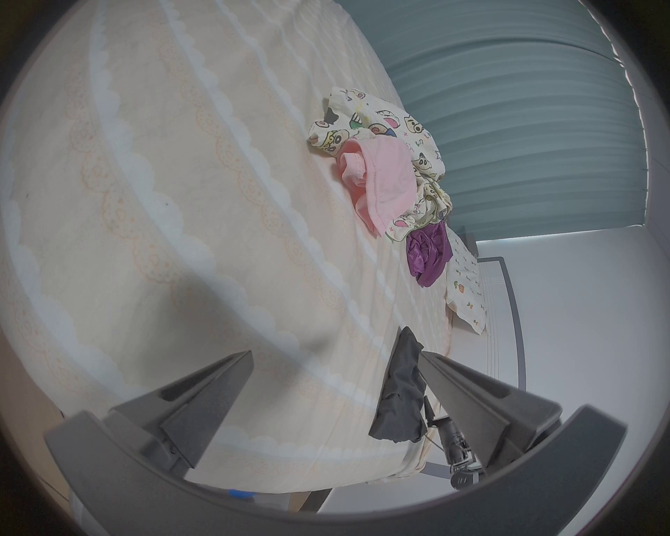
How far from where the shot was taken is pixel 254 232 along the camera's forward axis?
0.117 meters

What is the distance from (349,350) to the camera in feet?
0.623

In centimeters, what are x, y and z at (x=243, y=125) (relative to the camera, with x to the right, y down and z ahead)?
(-7.0, -11.0, 10.7)

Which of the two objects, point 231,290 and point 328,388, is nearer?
point 231,290

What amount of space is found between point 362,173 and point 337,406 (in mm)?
249

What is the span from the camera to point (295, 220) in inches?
5.76

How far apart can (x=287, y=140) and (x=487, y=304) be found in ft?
4.442

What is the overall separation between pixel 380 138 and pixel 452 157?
56.70 inches

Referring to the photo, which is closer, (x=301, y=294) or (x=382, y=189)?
(x=301, y=294)

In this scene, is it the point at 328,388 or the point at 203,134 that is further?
the point at 328,388

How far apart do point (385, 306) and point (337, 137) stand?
0.232 m

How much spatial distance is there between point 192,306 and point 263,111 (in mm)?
163

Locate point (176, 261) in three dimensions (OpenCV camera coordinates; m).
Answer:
(-0.082, -0.003, 0.076)

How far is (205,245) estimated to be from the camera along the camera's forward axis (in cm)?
9.0

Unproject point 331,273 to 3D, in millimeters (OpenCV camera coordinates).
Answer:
(-3, 5, 175)

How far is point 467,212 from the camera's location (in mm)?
1360

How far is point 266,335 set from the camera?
0.381 ft

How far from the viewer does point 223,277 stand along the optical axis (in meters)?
0.098

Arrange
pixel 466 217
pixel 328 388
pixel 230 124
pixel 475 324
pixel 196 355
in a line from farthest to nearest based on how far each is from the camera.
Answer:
1. pixel 466 217
2. pixel 475 324
3. pixel 328 388
4. pixel 230 124
5. pixel 196 355

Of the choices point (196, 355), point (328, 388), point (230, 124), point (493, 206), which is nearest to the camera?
point (196, 355)

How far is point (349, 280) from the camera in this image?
0.196 meters

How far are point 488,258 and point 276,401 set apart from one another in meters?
1.696

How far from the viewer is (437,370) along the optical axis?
0.073 metres
